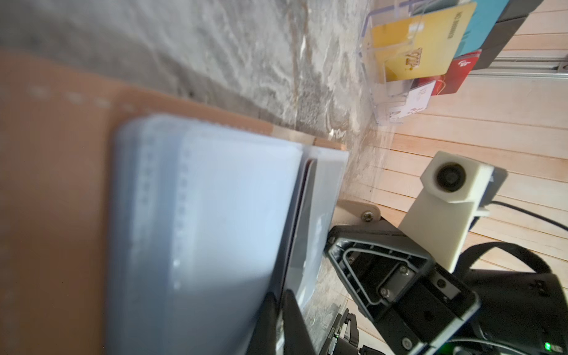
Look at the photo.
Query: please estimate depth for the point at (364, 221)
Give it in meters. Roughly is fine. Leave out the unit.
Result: 0.17
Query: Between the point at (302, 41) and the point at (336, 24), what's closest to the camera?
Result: point at (302, 41)
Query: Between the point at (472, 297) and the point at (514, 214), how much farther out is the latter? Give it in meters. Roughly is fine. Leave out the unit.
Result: 0.46
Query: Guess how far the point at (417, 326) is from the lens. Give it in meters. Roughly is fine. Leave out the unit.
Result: 0.15
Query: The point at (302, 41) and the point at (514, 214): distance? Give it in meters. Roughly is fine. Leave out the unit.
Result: 0.85
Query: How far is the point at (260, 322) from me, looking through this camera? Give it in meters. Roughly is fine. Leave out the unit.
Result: 0.07
